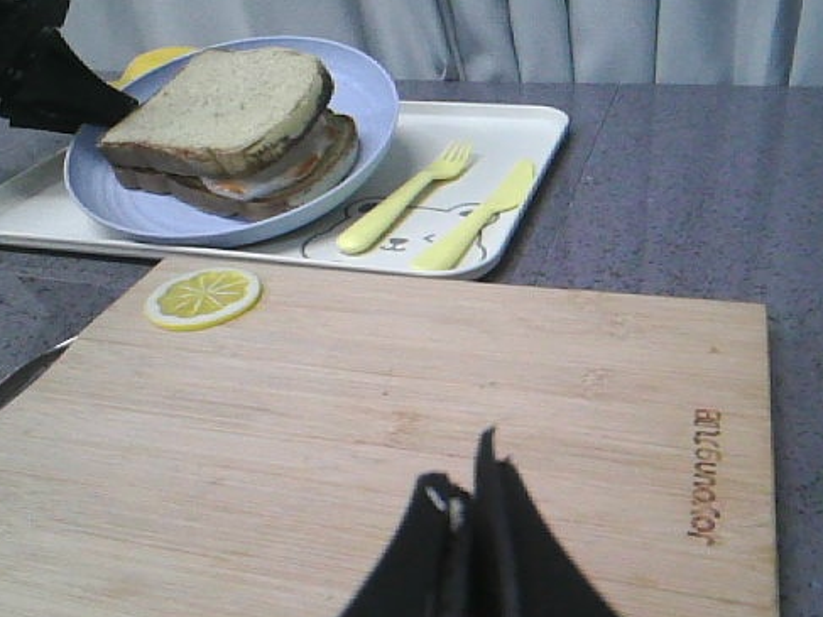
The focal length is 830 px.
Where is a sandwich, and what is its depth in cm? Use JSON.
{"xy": [240, 137], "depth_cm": 49.4}
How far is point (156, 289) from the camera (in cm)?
44.3
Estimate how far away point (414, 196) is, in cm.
55.0
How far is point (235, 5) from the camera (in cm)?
81.0
